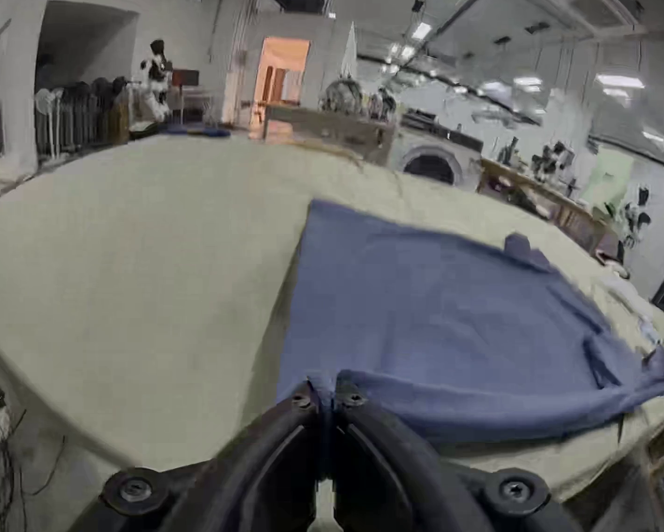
Check whether the distance from the camera to the surface at (233, 96) is below 910 centimetres. True or false? Answer: true
Okay, the surface at (464, 300) versus the surface at (254, 33): which one's closer to the camera? Use a full sentence. Answer: In this photo, of the surface at (464, 300) and the surface at (254, 33), the one closer to the camera is the surface at (464, 300).
how far away is the surface at (353, 279) from the camera in this shot
(Unit: cm) Use a full sentence. Answer: The depth of the surface at (353, 279) is 33.1 centimetres.
Please estimate how far the surface at (254, 33) lies from the surface at (353, 279). (Unit: cm) Use a full sentence. Answer: The actual distance between the surface at (254, 33) and the surface at (353, 279) is close to 717.9 centimetres.
Check which of the surface at (466, 312) and the surface at (389, 130) is farther from the camera. Use a full sentence. Answer: Depth comparison of the surface at (466, 312) and the surface at (389, 130): the farther is the surface at (389, 130).
Quick one: depth of the surface at (218, 213)? (Unit: cm) Use a full sentence. Answer: The surface at (218, 213) appears at a camera distance of 39.9 centimetres.
dist the surface at (464, 300) to the surface at (466, 312)? (Unit: cm) Use a full sentence. Answer: The actual distance between the surface at (464, 300) and the surface at (466, 312) is close to 2.7 centimetres.
